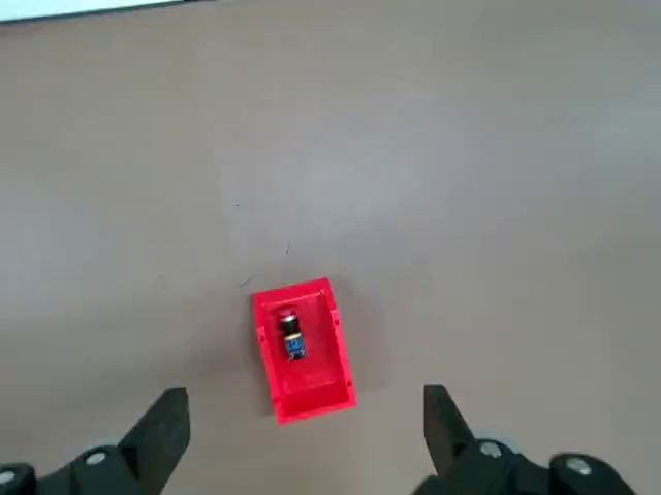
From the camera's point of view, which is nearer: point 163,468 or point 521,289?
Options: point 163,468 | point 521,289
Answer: point 163,468
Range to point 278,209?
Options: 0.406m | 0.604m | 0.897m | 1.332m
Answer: 0.604m
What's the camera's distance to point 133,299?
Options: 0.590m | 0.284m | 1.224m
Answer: 0.590m
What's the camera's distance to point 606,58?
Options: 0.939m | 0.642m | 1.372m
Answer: 0.642m
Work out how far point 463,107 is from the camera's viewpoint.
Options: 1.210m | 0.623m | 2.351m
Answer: 0.623m
